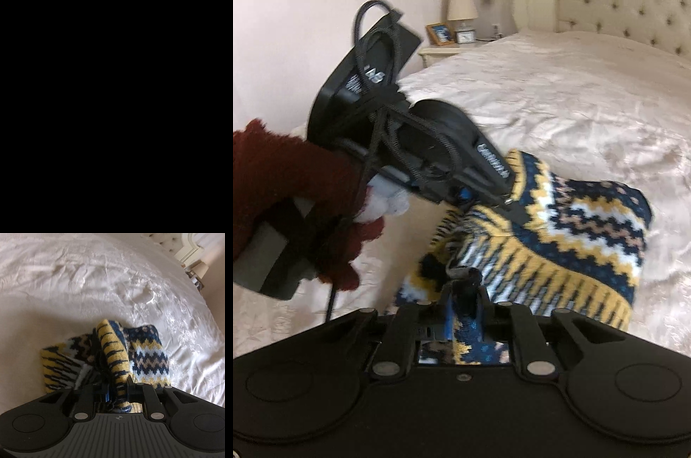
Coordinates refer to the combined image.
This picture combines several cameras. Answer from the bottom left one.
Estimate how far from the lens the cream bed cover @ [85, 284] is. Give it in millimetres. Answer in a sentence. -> From the lens, the cream bed cover @ [85, 284] is about 286 mm away.
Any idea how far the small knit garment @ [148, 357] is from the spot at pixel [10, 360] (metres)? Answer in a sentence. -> Going straight from the small knit garment @ [148, 357] to the spot at pixel [10, 360] covers 0.222 m.
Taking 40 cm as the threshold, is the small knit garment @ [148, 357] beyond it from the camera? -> No.
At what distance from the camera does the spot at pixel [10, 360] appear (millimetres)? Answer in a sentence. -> In this image, the depth of the spot at pixel [10, 360] is roughly 140 mm.
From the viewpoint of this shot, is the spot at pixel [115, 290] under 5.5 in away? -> No.
